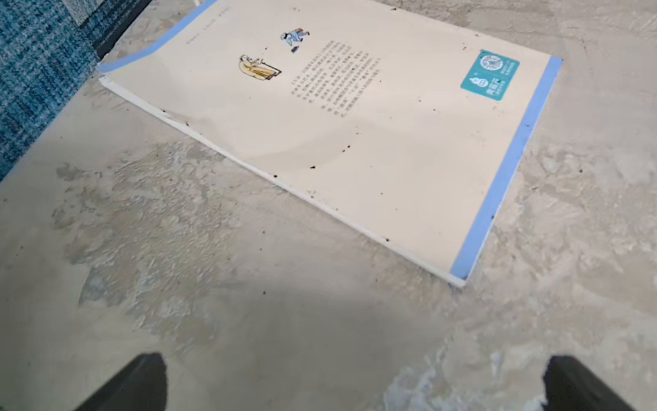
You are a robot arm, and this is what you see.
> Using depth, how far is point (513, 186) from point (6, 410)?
23.0 centimeters
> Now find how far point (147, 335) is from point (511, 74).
22.6 centimeters
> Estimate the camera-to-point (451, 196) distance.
18.7 centimeters
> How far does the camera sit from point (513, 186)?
18.9 centimeters
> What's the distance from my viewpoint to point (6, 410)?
17.4 centimeters
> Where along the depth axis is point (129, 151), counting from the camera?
23.9 centimeters
